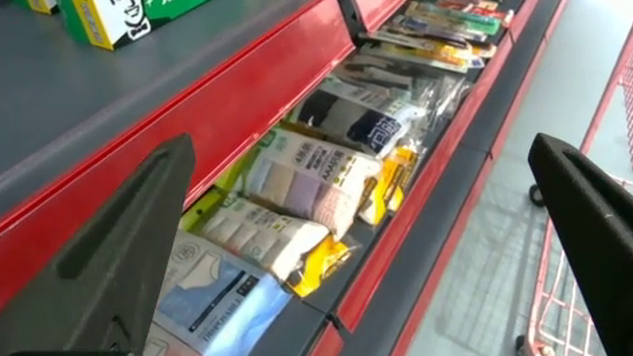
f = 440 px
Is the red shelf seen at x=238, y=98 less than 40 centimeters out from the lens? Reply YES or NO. YES
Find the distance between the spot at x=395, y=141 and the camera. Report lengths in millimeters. 680 millimeters
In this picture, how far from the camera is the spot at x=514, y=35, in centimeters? 111.8 centimeters
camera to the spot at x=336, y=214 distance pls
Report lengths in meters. 0.639 meters
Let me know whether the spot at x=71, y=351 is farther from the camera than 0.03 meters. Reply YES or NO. YES
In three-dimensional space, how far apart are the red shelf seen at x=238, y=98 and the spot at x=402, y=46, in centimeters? 84.9 centimeters
